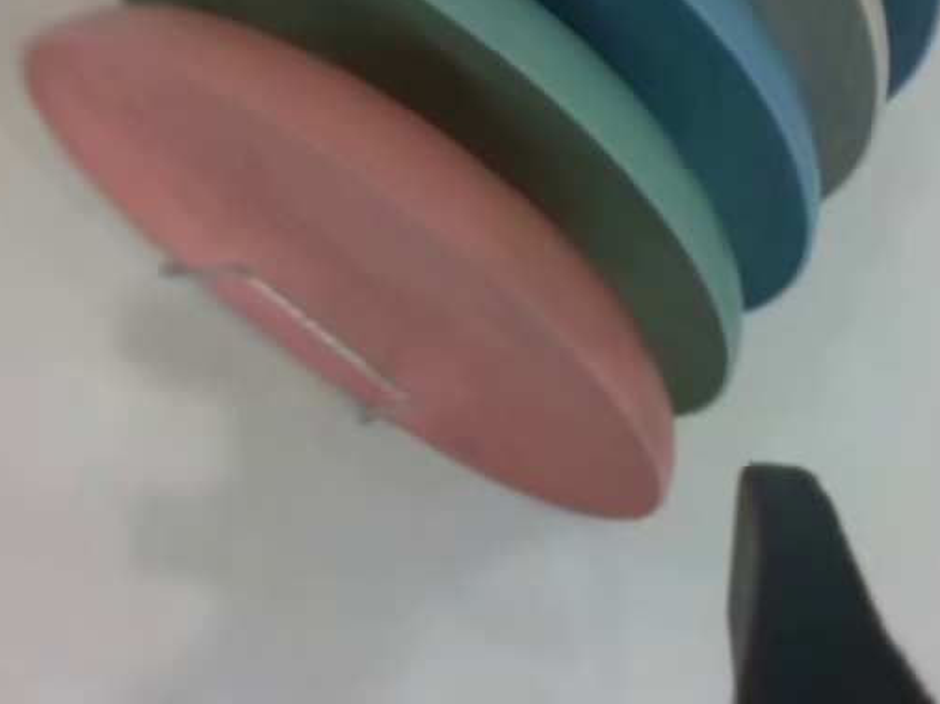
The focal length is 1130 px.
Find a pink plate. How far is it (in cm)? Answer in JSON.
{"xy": [281, 136], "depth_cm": 23.2}
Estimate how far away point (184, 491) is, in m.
0.394
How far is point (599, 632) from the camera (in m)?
0.438
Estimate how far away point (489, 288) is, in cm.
23.8
